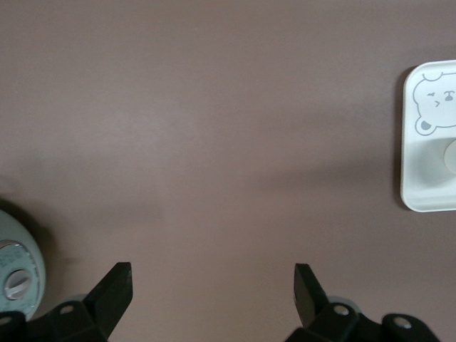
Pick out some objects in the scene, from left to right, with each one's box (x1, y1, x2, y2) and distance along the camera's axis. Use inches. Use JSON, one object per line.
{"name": "round kitchen timer", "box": [0, 209, 46, 320], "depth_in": 15.9}
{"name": "white plastic bear box", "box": [401, 61, 456, 212], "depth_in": 16.8}

